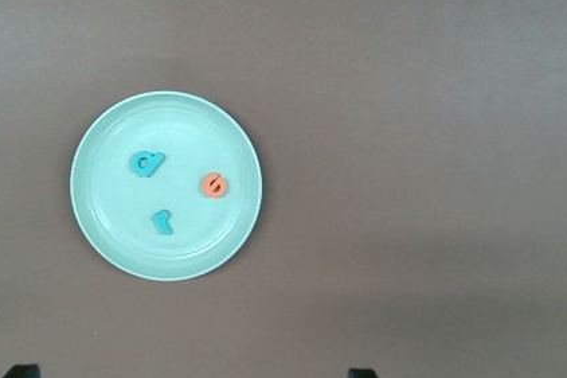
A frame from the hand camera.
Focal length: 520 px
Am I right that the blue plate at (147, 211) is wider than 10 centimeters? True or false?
true
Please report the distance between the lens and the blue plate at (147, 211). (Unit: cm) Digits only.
56.2
